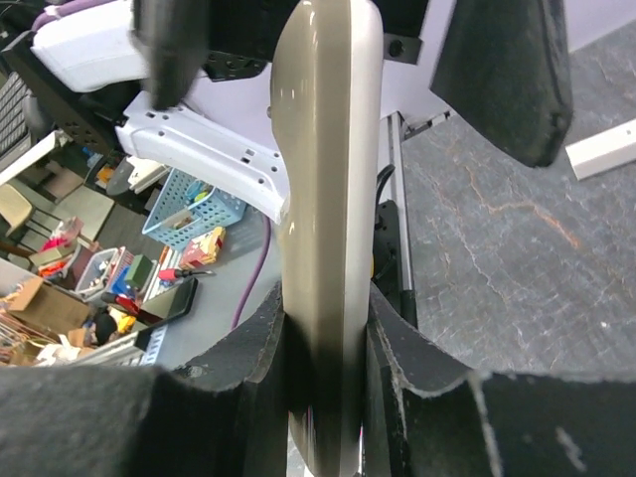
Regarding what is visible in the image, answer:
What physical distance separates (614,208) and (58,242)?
143.81 inches

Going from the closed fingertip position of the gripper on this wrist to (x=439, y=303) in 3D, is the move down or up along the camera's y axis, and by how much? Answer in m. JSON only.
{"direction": "down", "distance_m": 0.050}

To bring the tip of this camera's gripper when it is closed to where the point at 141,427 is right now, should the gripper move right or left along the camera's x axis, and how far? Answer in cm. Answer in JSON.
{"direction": "left", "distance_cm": 1.9}

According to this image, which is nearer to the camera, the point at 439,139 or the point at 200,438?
the point at 200,438

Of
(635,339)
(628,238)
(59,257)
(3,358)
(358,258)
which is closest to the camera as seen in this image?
(358,258)

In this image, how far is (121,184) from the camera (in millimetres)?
1642

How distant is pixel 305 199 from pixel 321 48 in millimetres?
30

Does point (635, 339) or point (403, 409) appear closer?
point (403, 409)

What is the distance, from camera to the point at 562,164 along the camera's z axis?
44.7 centimetres

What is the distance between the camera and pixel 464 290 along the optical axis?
1.414 ft

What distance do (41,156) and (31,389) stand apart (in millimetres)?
685

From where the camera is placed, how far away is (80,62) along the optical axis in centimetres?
35.5

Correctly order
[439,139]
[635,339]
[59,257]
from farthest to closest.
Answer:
1. [59,257]
2. [439,139]
3. [635,339]

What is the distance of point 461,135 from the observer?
577 millimetres

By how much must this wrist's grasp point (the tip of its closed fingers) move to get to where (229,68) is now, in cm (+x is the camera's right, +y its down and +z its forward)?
(-6.1, -12.7, 13.0)

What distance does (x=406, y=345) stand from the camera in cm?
8.8

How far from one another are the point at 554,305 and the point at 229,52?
34.2 cm

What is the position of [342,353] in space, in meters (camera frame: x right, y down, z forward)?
(0.006, 0.027, 0.100)

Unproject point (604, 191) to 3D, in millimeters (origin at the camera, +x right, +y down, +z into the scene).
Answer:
(275, -45, 399)

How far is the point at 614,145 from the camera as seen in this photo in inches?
15.49

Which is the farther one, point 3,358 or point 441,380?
point 3,358

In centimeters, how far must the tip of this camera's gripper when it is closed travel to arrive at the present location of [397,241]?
38.7

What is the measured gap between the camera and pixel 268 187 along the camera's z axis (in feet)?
1.364

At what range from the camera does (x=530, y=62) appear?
0.322 ft

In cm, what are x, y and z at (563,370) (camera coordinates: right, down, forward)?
(19.5, 10.4, 33.1)

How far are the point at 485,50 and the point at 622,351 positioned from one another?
302 millimetres

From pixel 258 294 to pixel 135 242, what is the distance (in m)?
2.989
